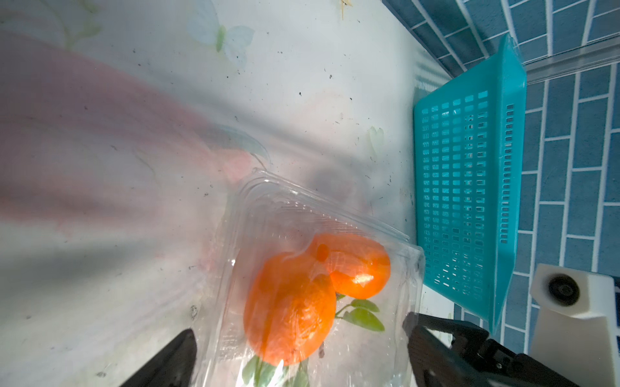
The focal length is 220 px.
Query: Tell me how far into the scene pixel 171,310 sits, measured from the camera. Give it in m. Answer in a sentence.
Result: The depth is 0.13 m.
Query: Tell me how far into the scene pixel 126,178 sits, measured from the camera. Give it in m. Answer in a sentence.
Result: The depth is 0.11 m.
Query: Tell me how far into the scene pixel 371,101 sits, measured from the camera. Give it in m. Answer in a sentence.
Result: The depth is 0.26 m.
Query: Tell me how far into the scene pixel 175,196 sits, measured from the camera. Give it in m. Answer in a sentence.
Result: The depth is 0.13 m.
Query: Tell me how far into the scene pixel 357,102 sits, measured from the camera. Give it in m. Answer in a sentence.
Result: The depth is 0.24 m.
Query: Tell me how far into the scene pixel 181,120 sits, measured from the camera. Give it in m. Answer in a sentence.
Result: The depth is 0.13 m.
